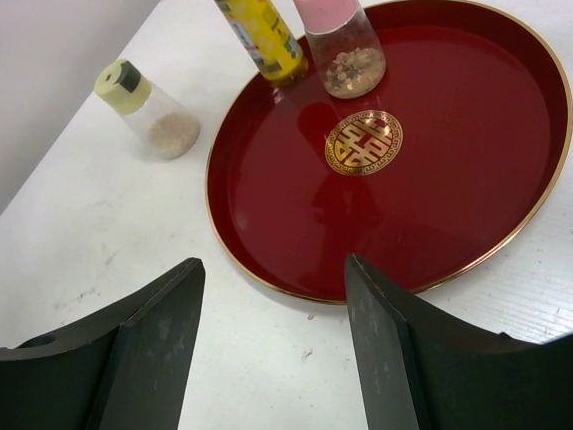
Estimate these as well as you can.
the depth at the pink-capped bottle @ column 337, row 35? 0.320 metres.
What is the range offset of the spot at column 266, row 275 behind the red tray @ column 525, row 220? 0.074 metres.
Looking at this photo, would you say the pale yellow-green-capped bottle @ column 150, row 110 is nearer to the camera than the spot at column 298, row 219? True or false? False.
What's the distance to the spot at column 534, row 179 from the camera position? 0.268 metres.
How far is the spot at column 428, row 224 from where the picture was taken? 0.287 metres.
Report the depth value at the spot at column 356, row 205. 0.321 metres.
Quick check: how far is the pale yellow-green-capped bottle @ column 150, row 110 from the spot at column 364, row 381? 0.371 metres.
Looking at this photo, what's the depth of the spot at column 364, row 381? 0.117 metres.
